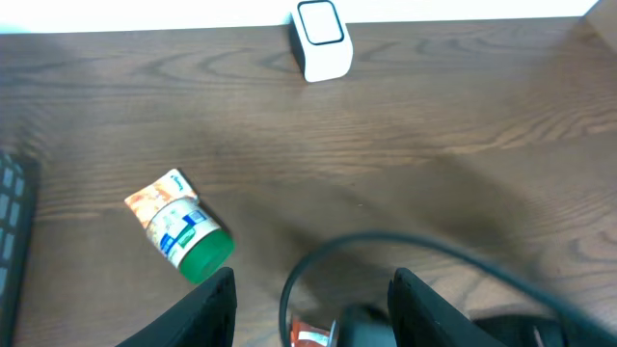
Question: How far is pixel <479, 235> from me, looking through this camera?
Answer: 48.6cm.

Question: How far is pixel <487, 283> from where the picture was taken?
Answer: 45.2cm.

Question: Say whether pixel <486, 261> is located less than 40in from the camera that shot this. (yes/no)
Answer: Yes.

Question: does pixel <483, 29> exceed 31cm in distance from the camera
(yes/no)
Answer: Yes.

